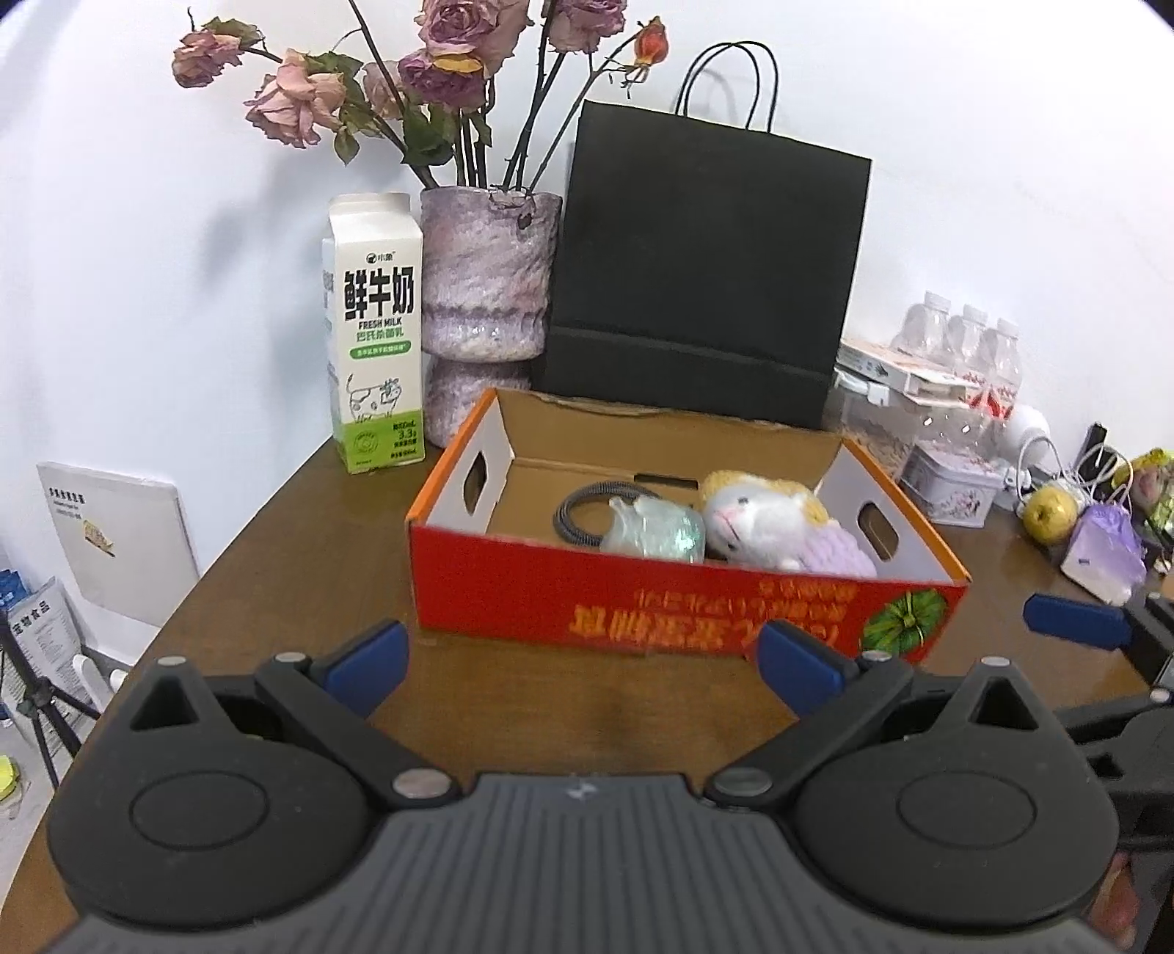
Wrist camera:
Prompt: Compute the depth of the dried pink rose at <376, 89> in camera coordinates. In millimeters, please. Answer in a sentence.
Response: From the lens, the dried pink rose at <376, 89> is about 354mm away.

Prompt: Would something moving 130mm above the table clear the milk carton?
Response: nope

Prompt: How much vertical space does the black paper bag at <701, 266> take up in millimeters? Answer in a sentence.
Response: In this pose, the height of the black paper bag at <701, 266> is 304mm.

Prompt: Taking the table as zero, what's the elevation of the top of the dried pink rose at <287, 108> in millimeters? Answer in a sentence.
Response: The top of the dried pink rose at <287, 108> is 324mm above the table.

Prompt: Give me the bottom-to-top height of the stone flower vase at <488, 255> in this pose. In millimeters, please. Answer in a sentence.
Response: The stone flower vase at <488, 255> rises 226mm from the table.

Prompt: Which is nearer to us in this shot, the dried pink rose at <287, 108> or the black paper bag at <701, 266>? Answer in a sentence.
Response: Out of the dried pink rose at <287, 108> and the black paper bag at <701, 266>, closest to the camera is the dried pink rose.

